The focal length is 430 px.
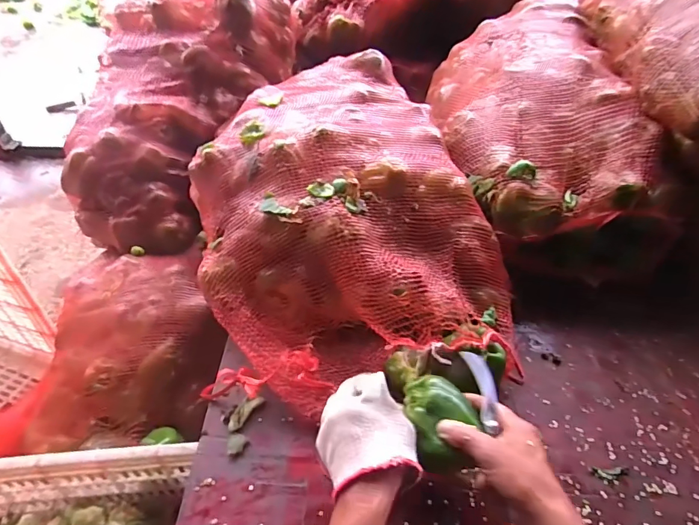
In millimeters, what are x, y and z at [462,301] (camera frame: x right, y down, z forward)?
(157, 55, 596)

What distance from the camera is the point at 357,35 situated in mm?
1133

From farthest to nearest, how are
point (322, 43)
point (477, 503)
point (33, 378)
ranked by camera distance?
1. point (322, 43)
2. point (33, 378)
3. point (477, 503)

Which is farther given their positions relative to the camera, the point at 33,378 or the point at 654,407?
the point at 33,378

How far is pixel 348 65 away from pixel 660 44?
557mm

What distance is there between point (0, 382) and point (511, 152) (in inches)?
46.49

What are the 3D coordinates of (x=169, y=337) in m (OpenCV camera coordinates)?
(-0.313, 0.130, 0.743)

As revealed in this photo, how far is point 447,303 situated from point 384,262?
99 mm

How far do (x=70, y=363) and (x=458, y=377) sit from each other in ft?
2.291

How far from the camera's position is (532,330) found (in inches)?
27.17

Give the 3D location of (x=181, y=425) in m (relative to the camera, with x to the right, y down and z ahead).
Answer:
(-0.286, 0.278, 0.729)

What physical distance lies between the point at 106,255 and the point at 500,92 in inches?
33.85

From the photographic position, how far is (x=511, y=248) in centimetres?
69.3

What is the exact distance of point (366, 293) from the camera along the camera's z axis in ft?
1.856

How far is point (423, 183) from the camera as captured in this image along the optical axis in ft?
2.150

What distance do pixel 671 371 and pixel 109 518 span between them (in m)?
0.877

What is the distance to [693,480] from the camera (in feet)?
1.695

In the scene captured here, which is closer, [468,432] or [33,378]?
[468,432]

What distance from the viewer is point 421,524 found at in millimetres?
490

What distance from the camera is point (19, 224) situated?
1381 mm

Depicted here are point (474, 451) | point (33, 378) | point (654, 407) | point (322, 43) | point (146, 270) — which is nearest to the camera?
point (474, 451)

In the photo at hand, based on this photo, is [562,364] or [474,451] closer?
[474,451]

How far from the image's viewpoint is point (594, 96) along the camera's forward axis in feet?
2.455
